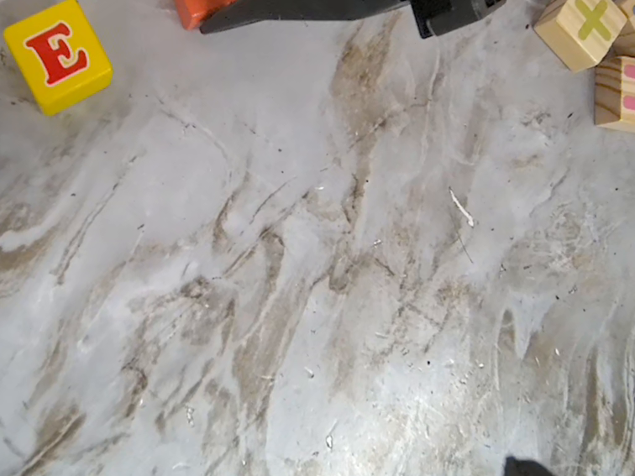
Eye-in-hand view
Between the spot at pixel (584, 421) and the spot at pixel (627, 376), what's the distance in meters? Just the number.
0.031

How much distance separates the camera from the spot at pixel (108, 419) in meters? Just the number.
0.209

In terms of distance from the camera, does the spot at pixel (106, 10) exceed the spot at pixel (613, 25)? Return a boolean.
False

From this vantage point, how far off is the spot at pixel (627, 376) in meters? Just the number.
0.303

